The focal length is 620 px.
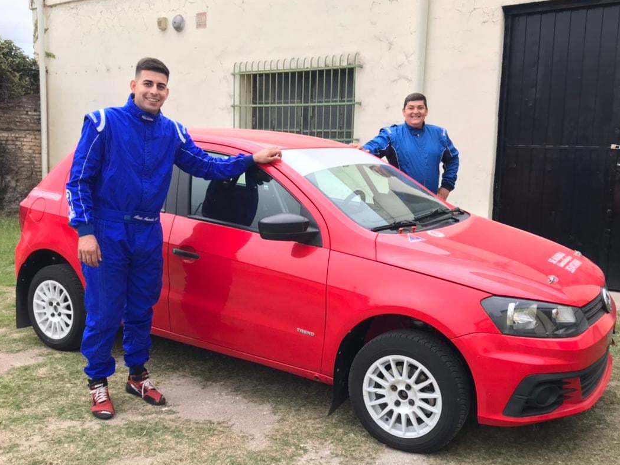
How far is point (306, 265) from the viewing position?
3394 mm

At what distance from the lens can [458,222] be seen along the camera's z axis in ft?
12.7

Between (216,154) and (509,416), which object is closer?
(509,416)

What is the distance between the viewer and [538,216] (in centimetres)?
687

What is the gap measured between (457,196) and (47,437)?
516 cm

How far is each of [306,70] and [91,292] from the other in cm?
551

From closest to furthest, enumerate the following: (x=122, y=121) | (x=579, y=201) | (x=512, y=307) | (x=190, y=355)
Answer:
(x=512, y=307) → (x=122, y=121) → (x=190, y=355) → (x=579, y=201)

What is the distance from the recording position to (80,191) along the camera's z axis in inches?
132

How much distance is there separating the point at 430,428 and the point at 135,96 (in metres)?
2.39

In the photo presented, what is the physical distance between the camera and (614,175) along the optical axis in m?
6.32

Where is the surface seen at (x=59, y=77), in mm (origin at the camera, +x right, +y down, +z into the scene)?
(-4509, -2797, 11486)

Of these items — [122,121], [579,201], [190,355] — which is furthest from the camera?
[579,201]

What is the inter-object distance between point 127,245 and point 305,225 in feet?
3.31

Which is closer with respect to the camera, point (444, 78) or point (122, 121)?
point (122, 121)

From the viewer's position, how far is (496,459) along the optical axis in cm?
315

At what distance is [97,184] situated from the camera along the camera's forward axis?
11.3 feet

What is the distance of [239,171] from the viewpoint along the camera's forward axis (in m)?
3.73

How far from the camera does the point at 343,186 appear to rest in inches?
146

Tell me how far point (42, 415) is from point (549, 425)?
2.89m

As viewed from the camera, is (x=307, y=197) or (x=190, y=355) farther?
(x=190, y=355)

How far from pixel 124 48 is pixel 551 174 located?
715cm

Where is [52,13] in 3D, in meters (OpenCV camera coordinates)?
(-4.60, -3.93, 11.44)

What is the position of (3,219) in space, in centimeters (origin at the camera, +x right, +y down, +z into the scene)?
(-542, -23, 1131)
